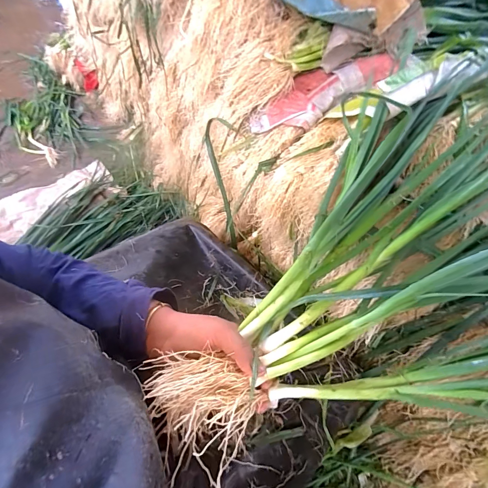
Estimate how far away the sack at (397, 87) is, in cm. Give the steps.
Endpoints: (251, 116), (480, 63)
Actual size ≈ 48.2 cm
Size in the image = √((480 − 251)² + (116 − 63)²) = 235 px
Focal length ≈ 310 px
Depth = focal length × actual size / size in the image = 310 × 48.2 / 235 = 63.6 cm
